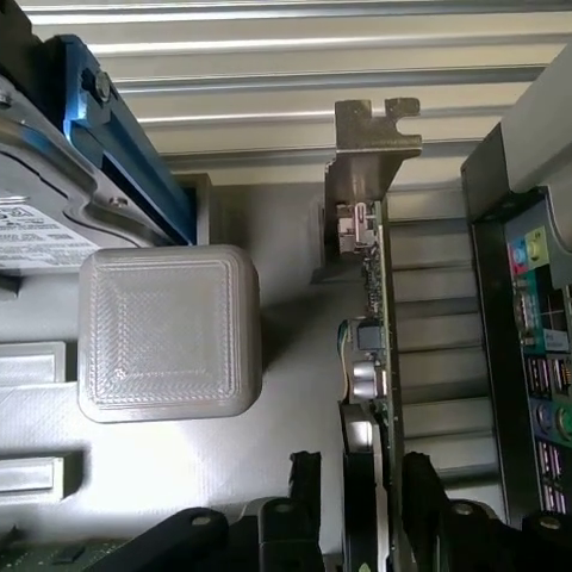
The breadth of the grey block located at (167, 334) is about one inch.
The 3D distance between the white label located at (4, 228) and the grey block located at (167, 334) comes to four inches.
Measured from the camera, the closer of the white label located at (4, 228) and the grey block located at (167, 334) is the grey block.
